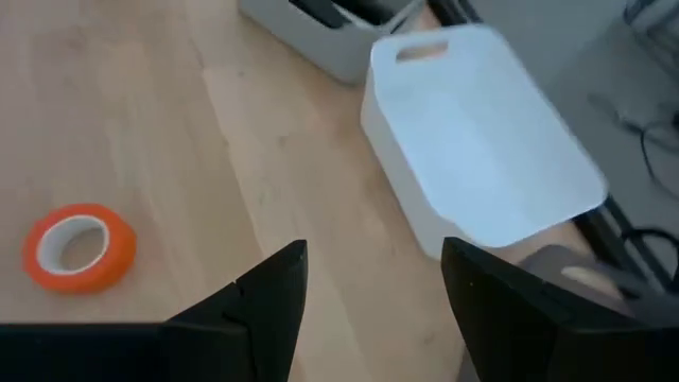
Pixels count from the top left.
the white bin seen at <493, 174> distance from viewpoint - 352 mm
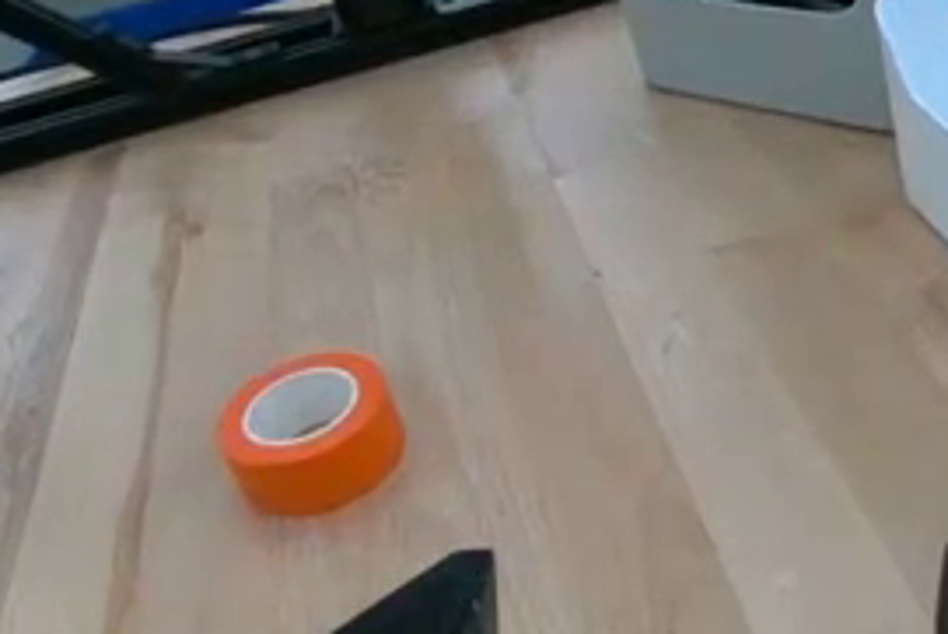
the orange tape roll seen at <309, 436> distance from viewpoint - 383 mm
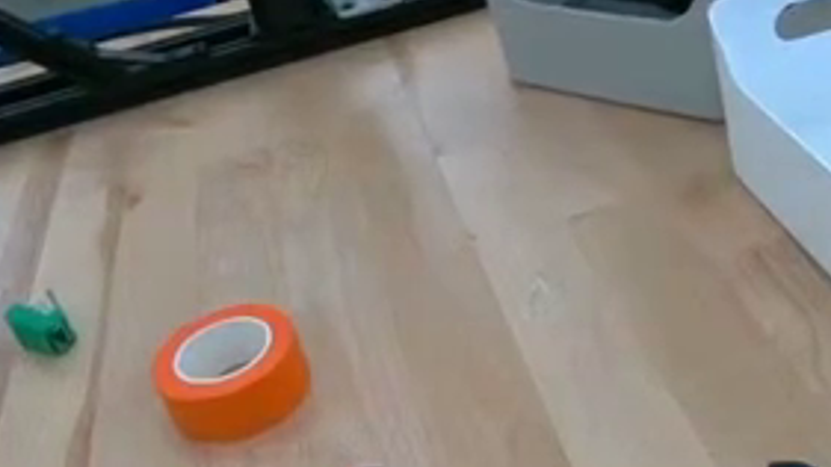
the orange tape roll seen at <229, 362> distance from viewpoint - 408 mm
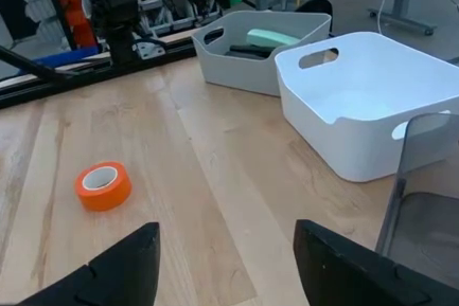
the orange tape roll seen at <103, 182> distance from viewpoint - 407 mm
